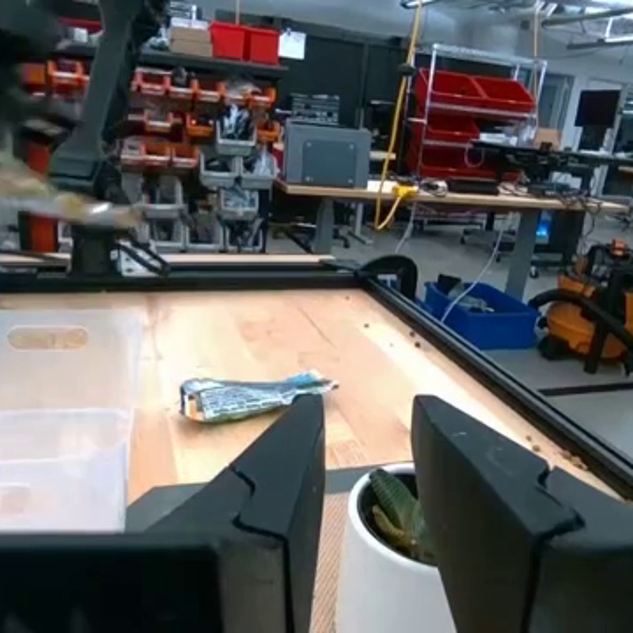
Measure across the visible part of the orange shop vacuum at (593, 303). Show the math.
True size ≈ 54.2 cm
Opposite edges: (588, 249), (600, 361)
Apparent size = √((600 − 588)² + (361 − 249)²) = 113 px
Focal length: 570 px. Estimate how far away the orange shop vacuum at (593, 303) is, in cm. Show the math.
Depth = focal length × true size / apparent size = 570 × 54.2 / 113 = 273.4 cm
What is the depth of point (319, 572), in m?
0.315
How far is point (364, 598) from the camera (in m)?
0.241
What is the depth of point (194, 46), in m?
2.185
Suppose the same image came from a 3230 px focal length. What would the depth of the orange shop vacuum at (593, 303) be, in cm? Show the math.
Depth = focal length × true size / apparent size = 3230 × 54.2 / 113 = 1549.3 cm
